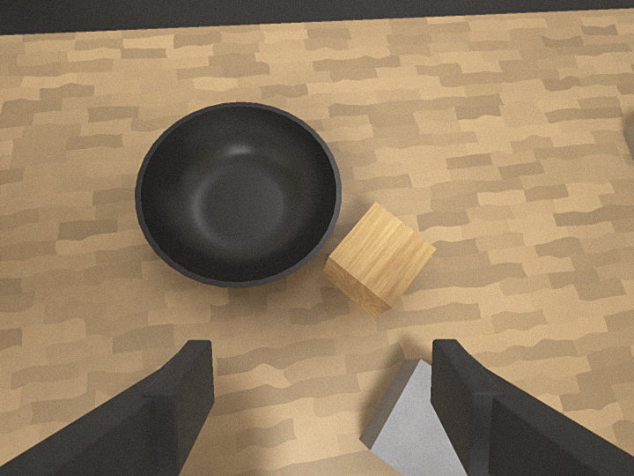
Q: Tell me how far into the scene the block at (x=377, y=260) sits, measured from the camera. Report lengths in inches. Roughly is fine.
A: 7 in
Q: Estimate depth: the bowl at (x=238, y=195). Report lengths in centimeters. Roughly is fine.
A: 22 cm
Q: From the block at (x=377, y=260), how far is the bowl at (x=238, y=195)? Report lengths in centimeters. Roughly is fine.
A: 9 cm
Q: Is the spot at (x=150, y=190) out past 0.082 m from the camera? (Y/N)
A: Y
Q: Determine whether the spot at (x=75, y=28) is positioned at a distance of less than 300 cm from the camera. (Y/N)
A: Y
